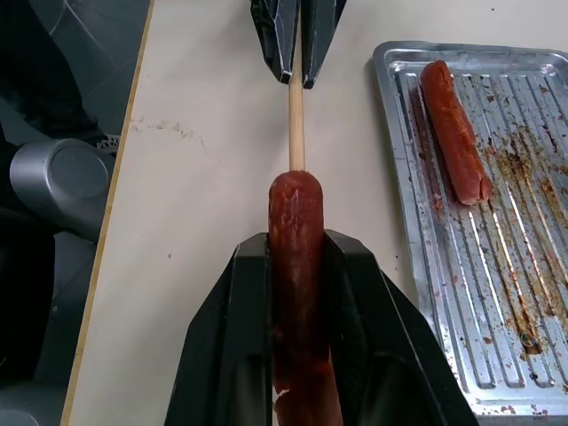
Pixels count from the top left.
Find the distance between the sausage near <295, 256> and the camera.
Somewhere near 3.3 in.
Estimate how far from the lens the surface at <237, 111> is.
Looks like 8.9 in.
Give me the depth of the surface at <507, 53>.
It's about 9.3 in away.
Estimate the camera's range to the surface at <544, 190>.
Roughly 7.8 in from the viewpoint.
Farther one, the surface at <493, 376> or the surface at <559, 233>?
Probably the surface at <559, 233>.
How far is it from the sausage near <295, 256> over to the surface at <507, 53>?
Around 9.7 in, point to point.
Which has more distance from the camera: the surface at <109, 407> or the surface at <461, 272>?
It's the surface at <461, 272>.
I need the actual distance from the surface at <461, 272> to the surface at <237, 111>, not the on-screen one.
Close to 6.3 in.
